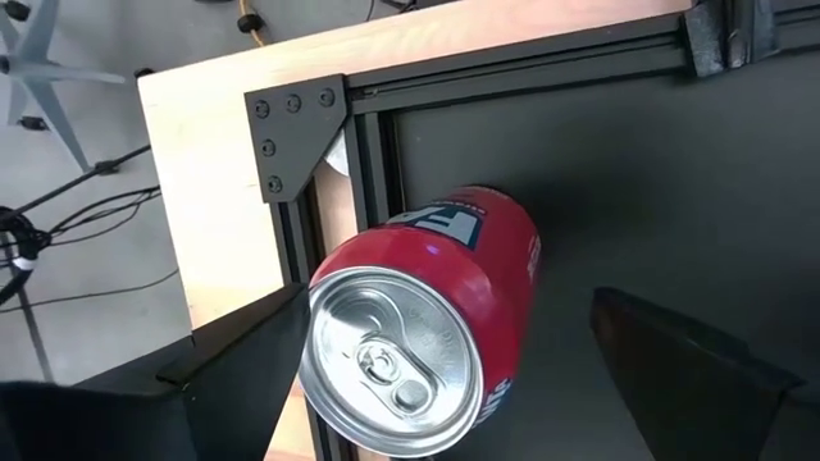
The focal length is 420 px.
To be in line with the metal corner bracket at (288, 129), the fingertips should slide 0.075 m left.
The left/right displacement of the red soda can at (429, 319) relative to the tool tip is 0.006 m left.
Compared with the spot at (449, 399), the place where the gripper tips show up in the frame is higher.
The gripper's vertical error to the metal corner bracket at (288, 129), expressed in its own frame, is 0.033 m up.
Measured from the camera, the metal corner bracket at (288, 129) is 0.213 m away.
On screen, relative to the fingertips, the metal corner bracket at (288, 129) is higher.
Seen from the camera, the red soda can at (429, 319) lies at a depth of 0.098 m.
